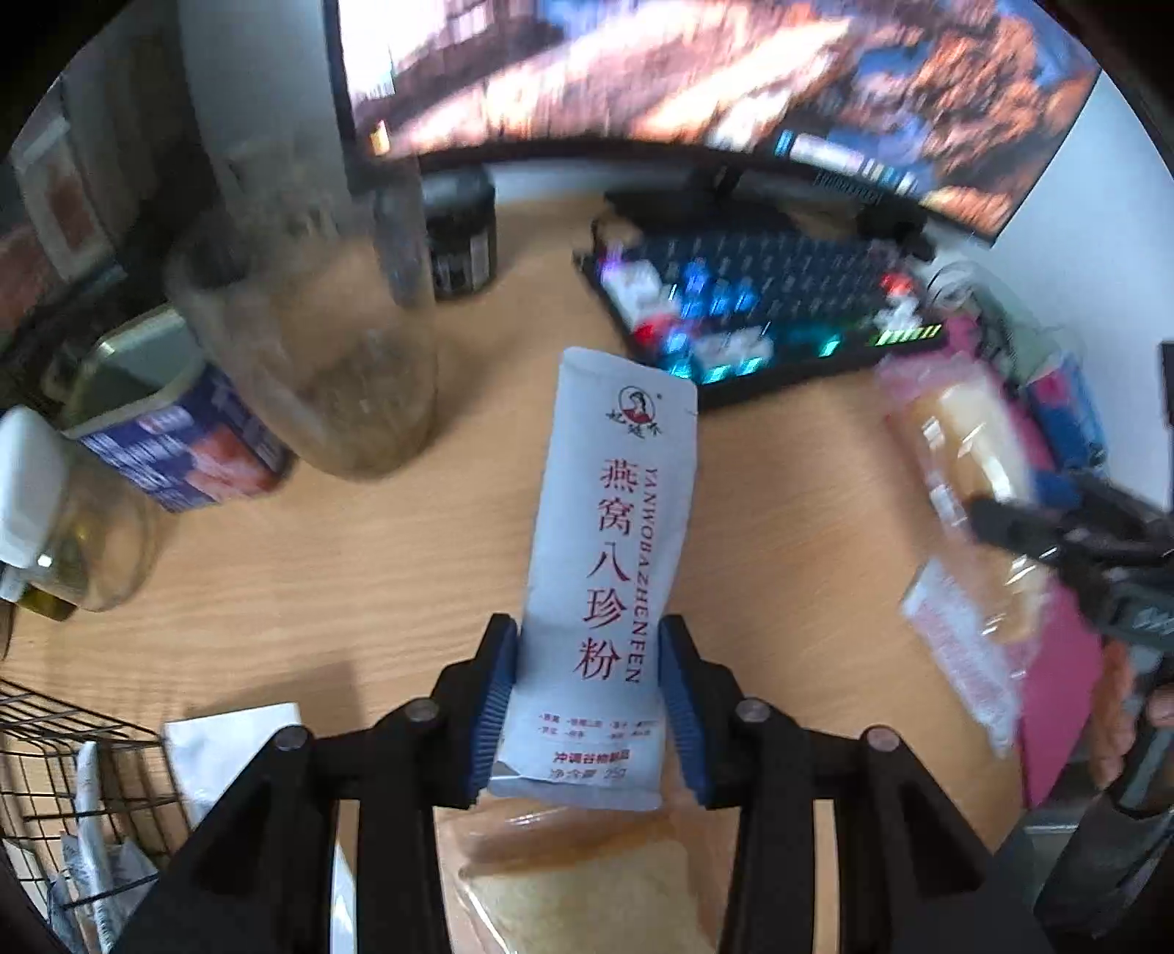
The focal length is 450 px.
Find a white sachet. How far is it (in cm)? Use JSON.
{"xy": [617, 557], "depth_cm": 12.2}
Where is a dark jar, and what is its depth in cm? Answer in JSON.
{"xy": [462, 235], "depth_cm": 20.1}
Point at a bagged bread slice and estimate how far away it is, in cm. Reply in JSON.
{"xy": [587, 880], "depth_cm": 11.5}
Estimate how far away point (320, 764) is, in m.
0.061
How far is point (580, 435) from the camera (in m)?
0.135
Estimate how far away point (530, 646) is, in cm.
11.4
